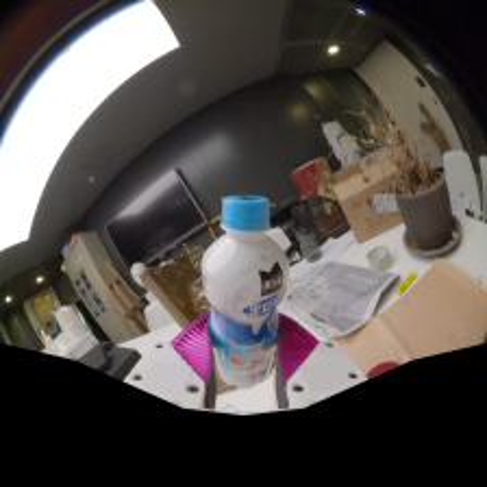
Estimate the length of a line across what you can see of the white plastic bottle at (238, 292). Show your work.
Actual size ≈ 4.3 cm
Opposite edges: (205, 292), (285, 292)
Apparent size = 285 − 205 = 80 px
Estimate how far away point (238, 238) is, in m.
0.094
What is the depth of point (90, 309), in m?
2.504
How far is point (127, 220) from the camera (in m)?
2.418
